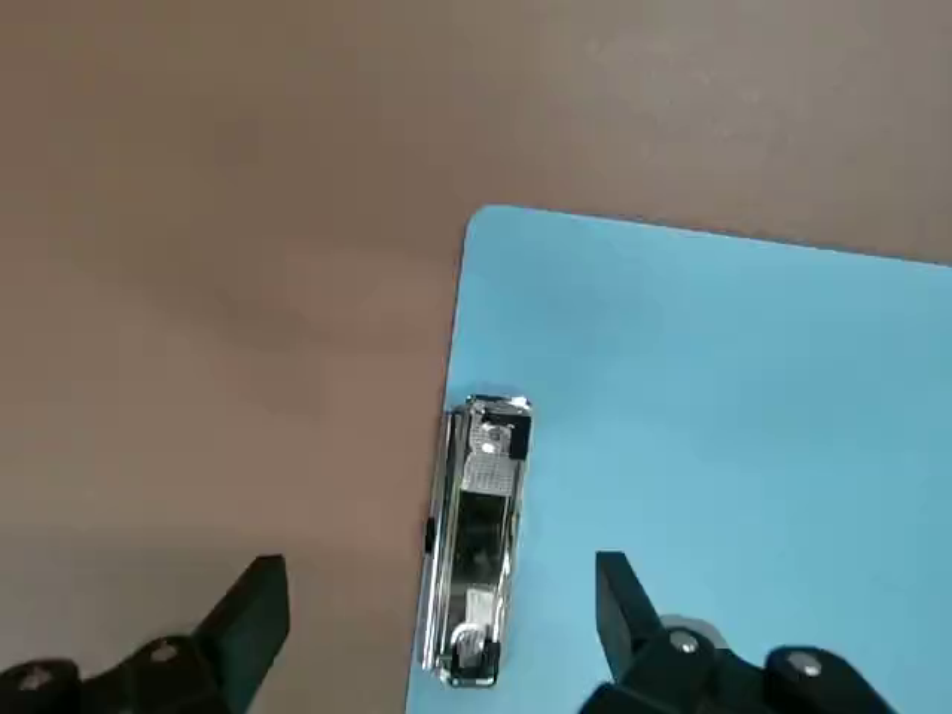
**wondering how long the clip at pixel [481, 540] is**
roughly 100 mm

**What's the camera's distance to the clip at pixel [481, 540]?**
roughly 191 mm

**how wide the clip at pixel [481, 540] is?**
roughly 30 mm

